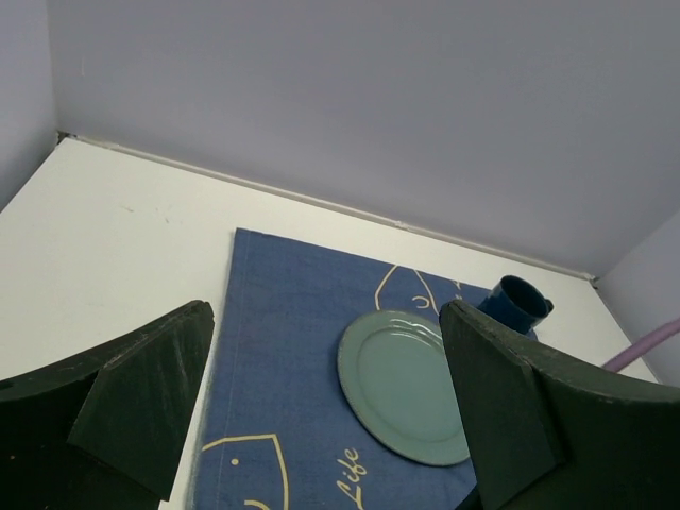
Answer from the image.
* **viewer distance to pixel (x=362, y=413):** 19 in
* **depth to pixel (x=242, y=190):** 28 in
* **pixel (x=525, y=403) camera range:** 3 in
* **pixel (x=429, y=120) distance from lens:** 28 in
